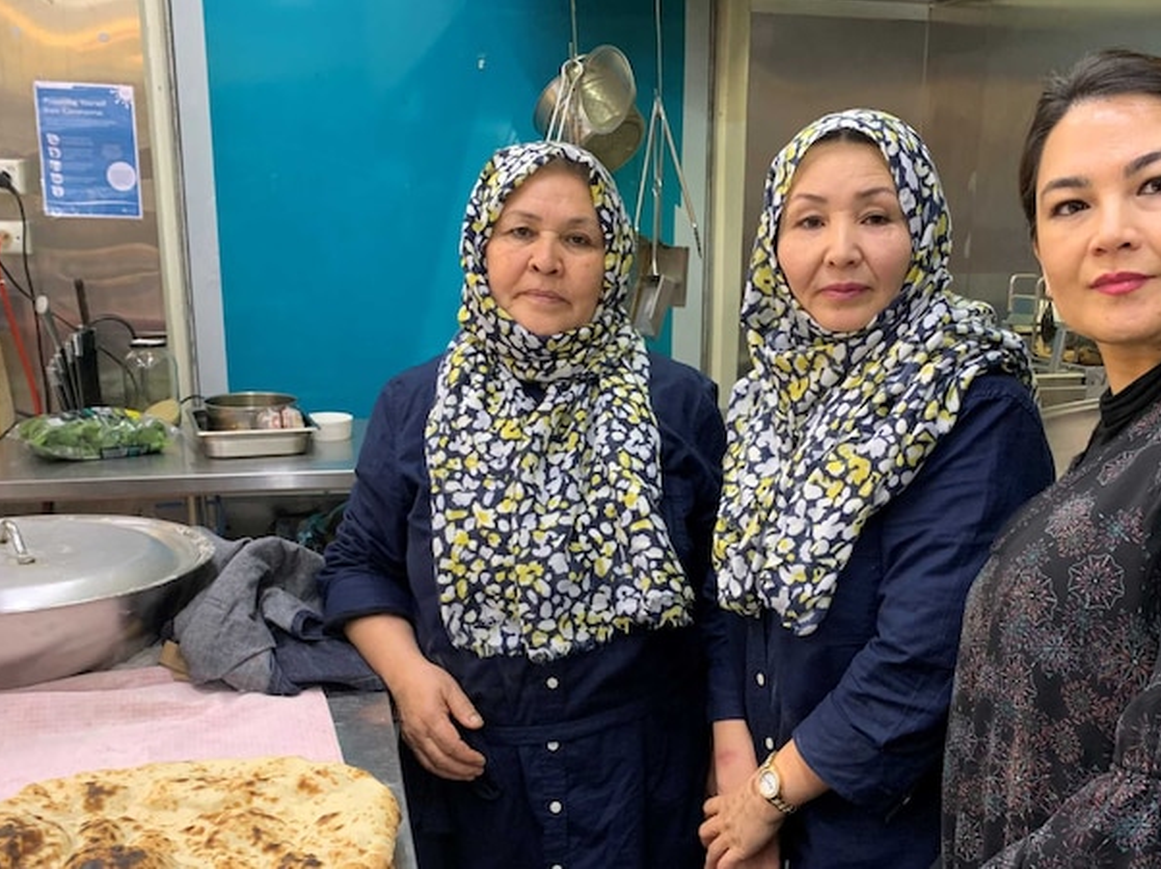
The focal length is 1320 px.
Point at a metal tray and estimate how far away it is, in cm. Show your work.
Position in the image: (249, 440)
Endpoints: (188, 432), (309, 442)
Apparent span = sqrt((309 - 188)^2 + (442 - 432)^2) = 121 px
Actual span: about 24.6 cm
Depth = focal length * actual span / apparent span = 1320 * 24.6 / 121 = 268.4 cm
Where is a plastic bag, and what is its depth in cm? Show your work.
Position in the image: (93, 434)
Endpoints: (20, 436), (168, 434)
Apparent span = sqrt((168 - 20)^2 + (436 - 434)^2) = 148 px
Actual span: about 30.0 cm
Depth = focal length * actual span / apparent span = 1320 * 30.0 / 148 = 267.6 cm
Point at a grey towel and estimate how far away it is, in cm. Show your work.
Position in the image: (265, 623)
Endpoints: (207, 584), (378, 688)
Apparent span = sqrt((378 - 207)^2 + (688 - 584)^2) = 200 px
Actual span: about 27.0 cm
Depth = focal length * actual span / apparent span = 1320 * 27.0 / 200 = 178.2 cm
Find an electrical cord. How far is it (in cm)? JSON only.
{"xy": [8, 301], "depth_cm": 294.5}
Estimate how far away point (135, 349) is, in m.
2.972
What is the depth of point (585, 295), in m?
1.874
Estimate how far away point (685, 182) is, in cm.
328.4
